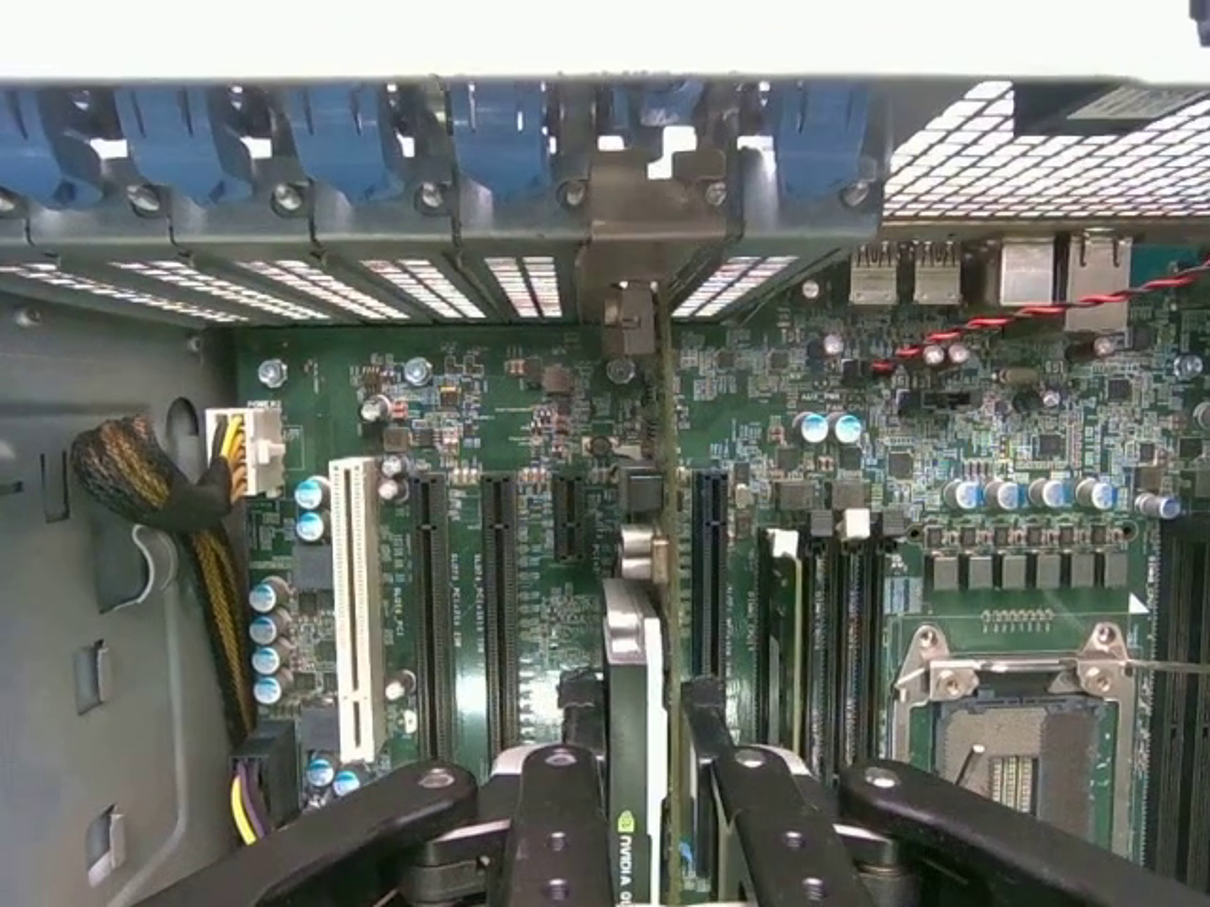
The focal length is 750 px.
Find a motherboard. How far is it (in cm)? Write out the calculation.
Location: (917, 571)
Edge pixels: (250, 551), (1159, 575)
Size in the image = √((1159 - 250)² + (575 - 551)²) = 909 px
Actual size ≈ 27.4 cm
Distance = focal length · actual size / size in the image = 750 · 27.4 / 909 = 22.6 cm
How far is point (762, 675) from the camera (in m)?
0.223
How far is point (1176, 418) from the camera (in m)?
0.222
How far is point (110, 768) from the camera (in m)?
0.166
